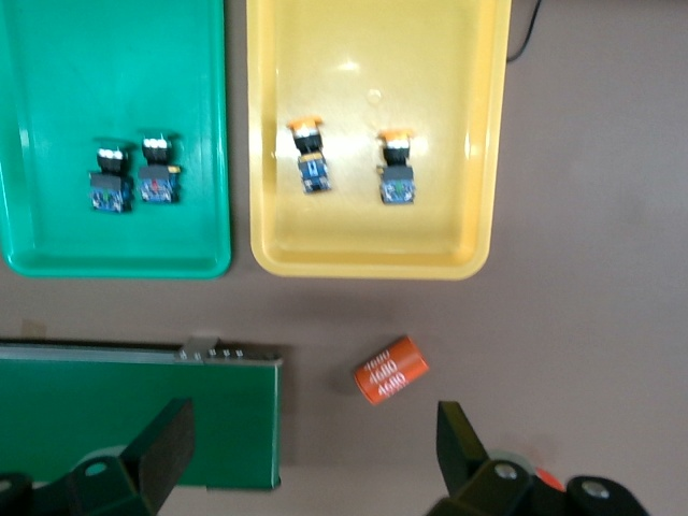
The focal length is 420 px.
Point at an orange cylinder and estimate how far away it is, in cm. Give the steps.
Pixel: (400, 362)
Edges: (361, 390), (419, 351)
Apparent size = √((419 - 361)² + (390 - 351)²) = 70 px
True size ≈ 8.1 cm
Distance from the camera = focal length × true size / apparent size = 420 × 8.1 / 70 = 48.6 cm
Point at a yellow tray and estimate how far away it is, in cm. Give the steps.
Pixel: (369, 65)
Edges: (249, 139), (498, 139)
Apparent size = 498 - 249 = 249 px
True size ≈ 26.3 cm
Distance from the camera = focal length × true size / apparent size = 420 × 26.3 / 249 = 44.4 cm
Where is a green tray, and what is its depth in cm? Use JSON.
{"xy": [111, 69], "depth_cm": 44.5}
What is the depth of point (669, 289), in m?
0.501
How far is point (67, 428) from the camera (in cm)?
44.7
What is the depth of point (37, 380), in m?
0.437
